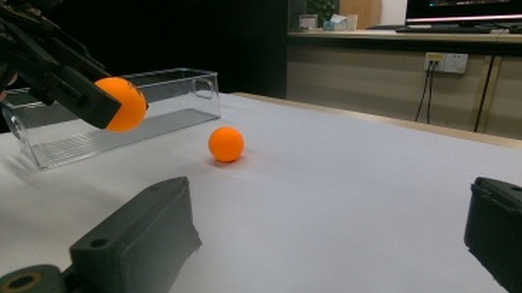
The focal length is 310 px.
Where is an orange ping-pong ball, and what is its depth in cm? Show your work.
Pixel: (131, 113)
Opposite edges: (117, 76), (129, 129)
Size in pixels = √((129 - 117)² + (129 - 76)²) = 54 px
Actual size ≈ 3.8 cm
Distance = focal length × actual size / size in pixels = 310 × 3.8 / 54 = 21.8 cm
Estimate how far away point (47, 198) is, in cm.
28.9
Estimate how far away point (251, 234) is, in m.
0.235
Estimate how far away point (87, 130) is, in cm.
35.8
